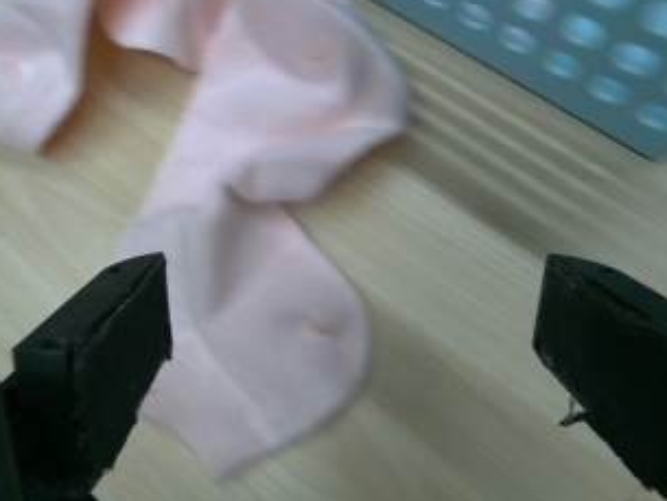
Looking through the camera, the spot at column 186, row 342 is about 16.2 centimetres away.
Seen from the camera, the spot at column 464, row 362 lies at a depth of 15.4 centimetres.
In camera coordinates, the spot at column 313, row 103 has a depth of 17.1 centimetres.
